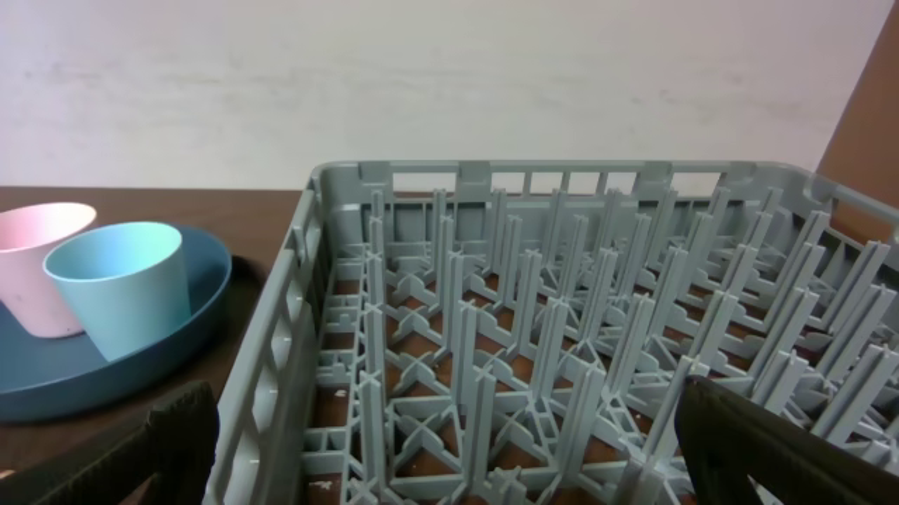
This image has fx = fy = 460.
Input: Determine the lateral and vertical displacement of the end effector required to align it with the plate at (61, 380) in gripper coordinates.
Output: Move the gripper 21.4cm left and 9.9cm down.
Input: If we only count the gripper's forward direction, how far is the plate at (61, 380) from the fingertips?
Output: 12.4cm or so.
